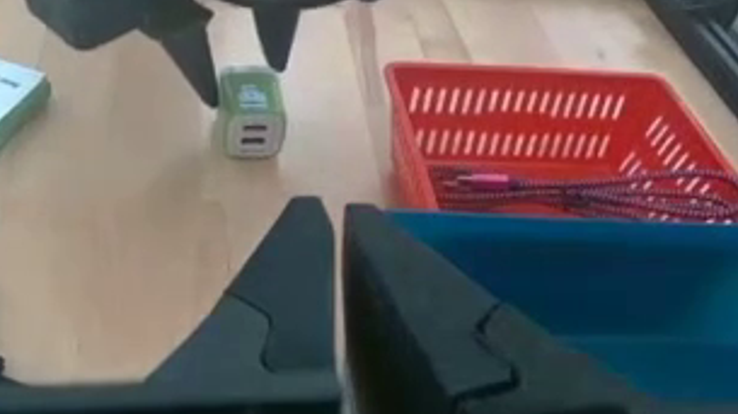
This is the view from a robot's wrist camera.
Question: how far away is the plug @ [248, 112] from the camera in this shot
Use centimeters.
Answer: Approximately 39 cm

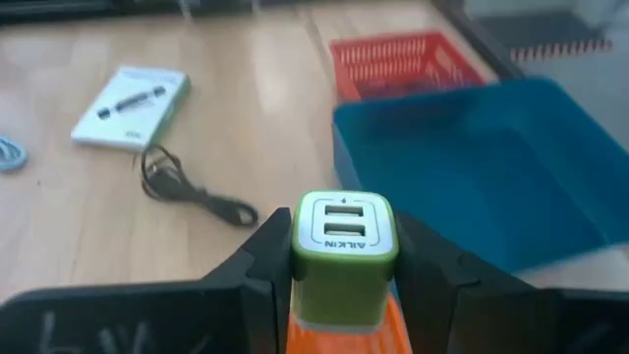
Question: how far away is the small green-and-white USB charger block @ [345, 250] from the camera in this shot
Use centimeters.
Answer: Approximately 9 cm

